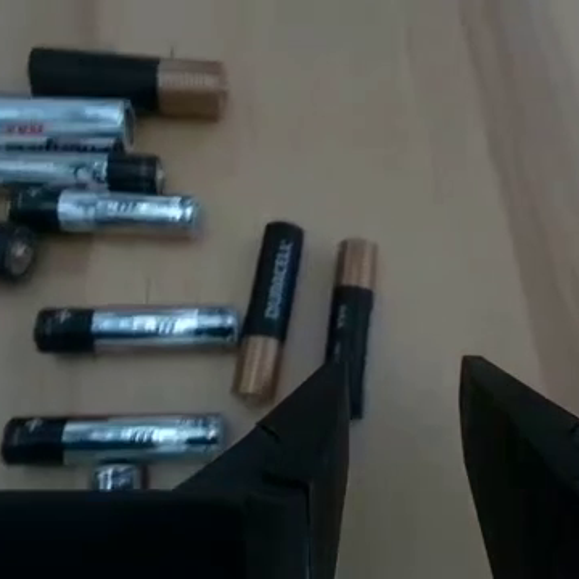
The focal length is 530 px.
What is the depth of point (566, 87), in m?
0.167
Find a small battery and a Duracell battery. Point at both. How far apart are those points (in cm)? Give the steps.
Small battery: pixel (55, 209), depth ≈ 12.2 cm
Duracell battery: pixel (176, 87), depth ≈ 13.5 cm
Offset in the image plane ≈ 4.1 cm
Depth offset = 13.5 - 12.2 = 1.3 cm
Total distance = √(offset in the image plane² + depth offset²) = √(4.1² + 1.3²) = 4.3 cm
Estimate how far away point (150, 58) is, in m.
0.136
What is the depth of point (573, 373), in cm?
13.2
